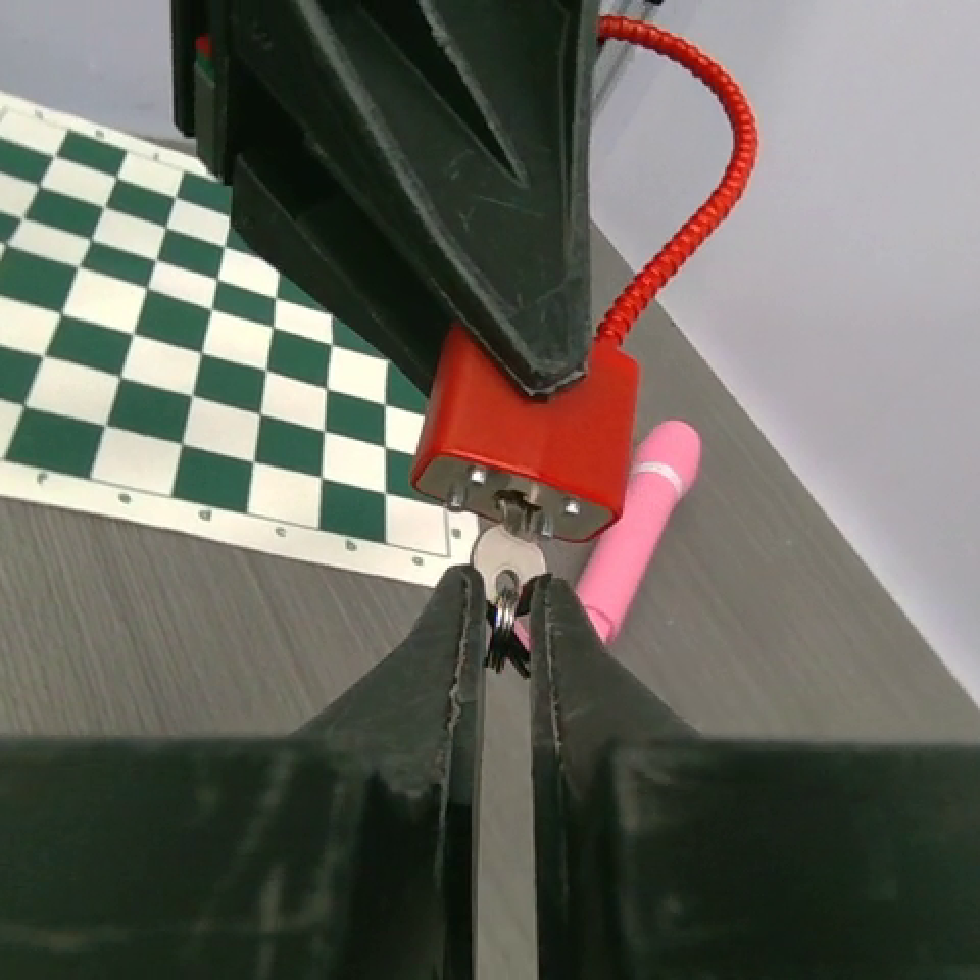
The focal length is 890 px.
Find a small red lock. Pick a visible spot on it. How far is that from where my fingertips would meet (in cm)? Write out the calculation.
Where the fingertips would meet: at (509, 593), depth ≈ 14.9 cm
Small red lock: at (513, 448), depth ≈ 13.6 cm
Ahead = object depth - fingertip depth = 13.6 - 14.9 = -1.3 cm
Right of the fingertips ≈ 0.1 cm
Down from the fingertips ≈ -2.4 cm
Distance = √(ahead² + right² + down²) = √((-1.3)² + 0.1² + (-2.4)²) = 2.7 cm
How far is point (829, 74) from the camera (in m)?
0.703
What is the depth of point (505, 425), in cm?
13.7
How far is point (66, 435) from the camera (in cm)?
42.4
